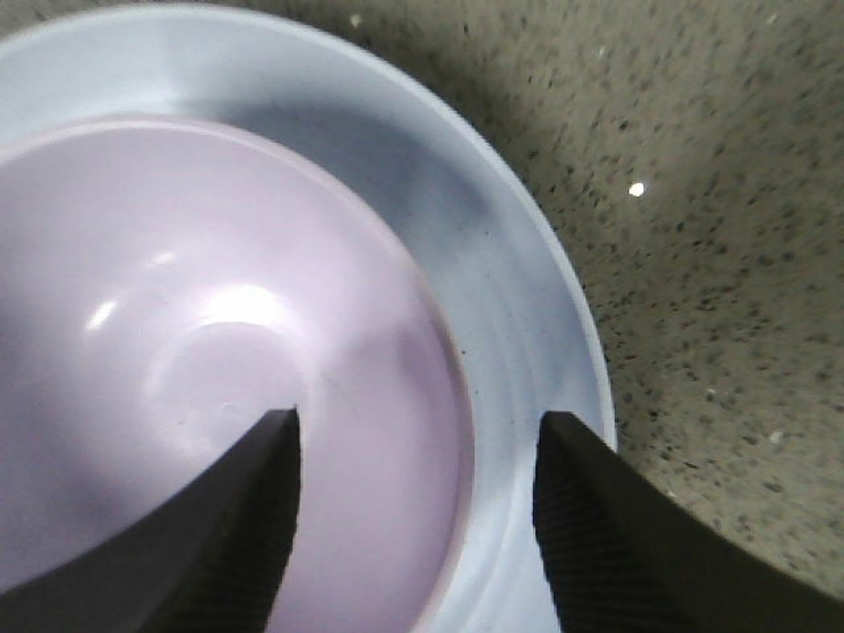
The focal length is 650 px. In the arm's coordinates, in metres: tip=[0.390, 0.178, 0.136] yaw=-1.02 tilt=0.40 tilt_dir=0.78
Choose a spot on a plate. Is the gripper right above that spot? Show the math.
Plate: pixel (273, 78)
Where the gripper would land: (429, 433)
Offset right in the picture ≈ -0.044 m
Offset up in the picture ≈ 0.087 m
Picture right, in the arm's axes = (cos(yaw), sin(yaw)) = (cos(-1.02), sin(-1.02)) = (0.523, -0.852)
Picture up, in the arm's axes = (-sin(yaw), cos(yaw)) = (0.852, 0.523)
Move = offset right × picture right + offset up × picture up = -0.044 × (0.523, -0.852) + 0.087 × (0.852, 0.523) = (0.051, 0.083) m
Target = tip + move = (0.390, 0.178) + (0.051, 0.083) = (0.441, 0.261) m
Length of the move = √(0.051² + 0.083²) = 0.097 m
Lined up (within 0.02 m)? 0.097 ≥ 0.02, so no
